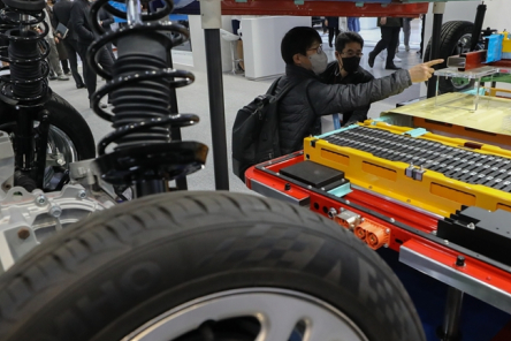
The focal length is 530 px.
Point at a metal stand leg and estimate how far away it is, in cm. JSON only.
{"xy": [215, 89], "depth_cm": 198.3}
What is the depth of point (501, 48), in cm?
301.1
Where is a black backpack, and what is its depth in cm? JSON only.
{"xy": [257, 131], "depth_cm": 263.2}
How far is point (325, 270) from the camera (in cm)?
86.9
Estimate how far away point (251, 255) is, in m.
0.817
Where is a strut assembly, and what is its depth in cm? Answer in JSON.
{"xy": [140, 76], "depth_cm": 96.5}
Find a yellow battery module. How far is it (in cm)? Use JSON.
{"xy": [479, 179], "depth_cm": 166.0}
